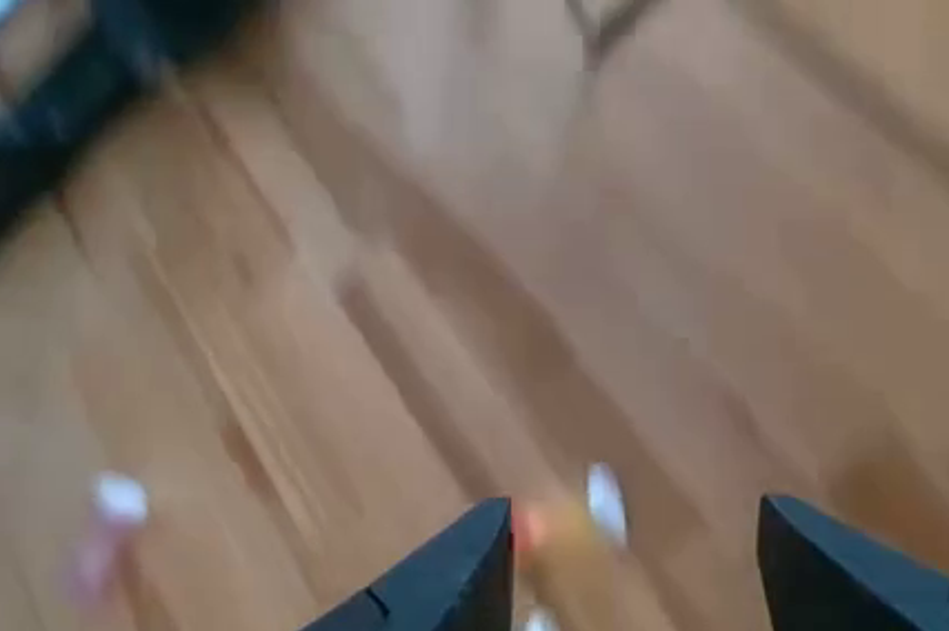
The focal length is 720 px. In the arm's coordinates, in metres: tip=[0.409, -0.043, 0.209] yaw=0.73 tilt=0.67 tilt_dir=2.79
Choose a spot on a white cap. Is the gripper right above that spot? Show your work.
White cap: pixel (123, 501)
Going straight down, the gripper lands at: (779, 546)
Error right in the picture: about -0.368 m
Error up in the picture: about 0.027 m
Picture right, in the arm's axes = (cos(yaw), sin(yaw)) = (cos(0.73), sin(0.73)) = (0.745, 0.667)
Picture up, in the arm's axes = (-sin(yaw), cos(yaw)) = (-0.667, 0.745)
Move = error right * picture right + error up * picture up = -0.368 * (0.745, 0.667) + 0.027 * (-0.667, 0.745) = (-0.292, -0.225) m
Goal = tip + move = (0.409, -0.043) + (-0.292, -0.225) = (0.117, -0.268) m
Distance to move = sqrt((-0.292)^2 + (-0.225)^2) = 0.369 m
Lined up (within 0.02 m)? 0.369 >= 0.02, so no
